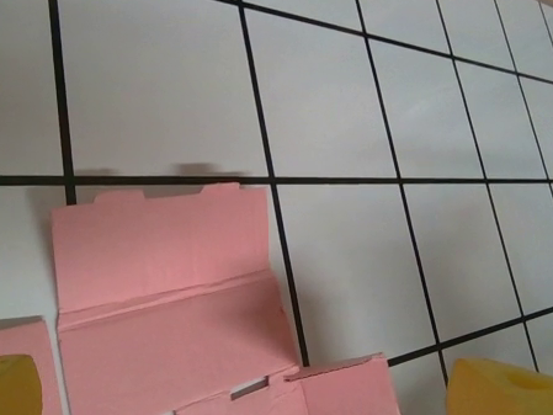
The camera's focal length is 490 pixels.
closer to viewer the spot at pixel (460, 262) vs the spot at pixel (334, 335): The spot at pixel (334, 335).
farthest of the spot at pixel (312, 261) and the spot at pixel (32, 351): The spot at pixel (312, 261).
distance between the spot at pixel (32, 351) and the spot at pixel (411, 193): 23.2 centimeters.
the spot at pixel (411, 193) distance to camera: 31.1 centimeters.
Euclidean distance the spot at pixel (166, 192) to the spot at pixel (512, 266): 27.0 centimeters.
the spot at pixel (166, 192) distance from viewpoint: 20.6 centimeters.
